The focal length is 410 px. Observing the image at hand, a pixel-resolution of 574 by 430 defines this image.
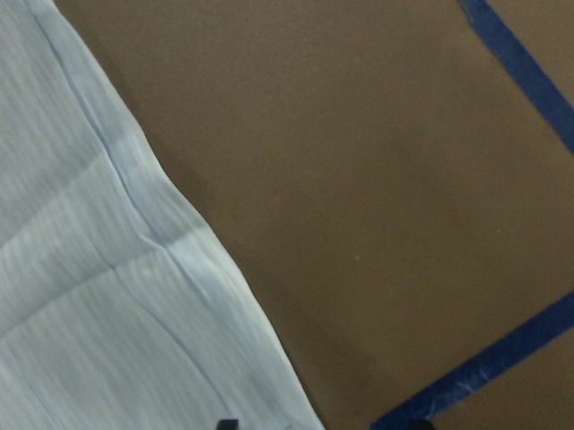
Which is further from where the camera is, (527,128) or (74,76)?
(74,76)

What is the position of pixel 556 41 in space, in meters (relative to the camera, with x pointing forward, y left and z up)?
(0.147, -0.096, 0.062)

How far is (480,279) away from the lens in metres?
0.15

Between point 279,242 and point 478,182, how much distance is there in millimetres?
76

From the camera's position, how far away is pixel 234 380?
0.512 ft

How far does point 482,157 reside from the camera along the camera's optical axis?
14.9cm

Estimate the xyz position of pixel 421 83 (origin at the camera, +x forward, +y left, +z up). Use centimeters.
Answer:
(15.3, -4.9, 4.8)

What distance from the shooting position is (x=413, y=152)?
152 mm

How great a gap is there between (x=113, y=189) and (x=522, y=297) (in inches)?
6.22

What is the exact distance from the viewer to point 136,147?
0.17 meters

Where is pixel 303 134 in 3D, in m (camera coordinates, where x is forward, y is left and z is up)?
(0.158, -0.006, 0.030)

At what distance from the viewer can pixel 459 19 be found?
0.15m

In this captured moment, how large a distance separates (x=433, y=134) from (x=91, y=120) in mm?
134

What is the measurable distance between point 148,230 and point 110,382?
0.06 metres

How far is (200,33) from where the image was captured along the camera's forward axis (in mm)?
165

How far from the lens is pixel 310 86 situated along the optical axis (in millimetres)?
158

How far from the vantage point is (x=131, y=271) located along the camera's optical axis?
0.16 metres

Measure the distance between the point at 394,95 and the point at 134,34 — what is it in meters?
0.11

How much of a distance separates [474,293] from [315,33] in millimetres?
113
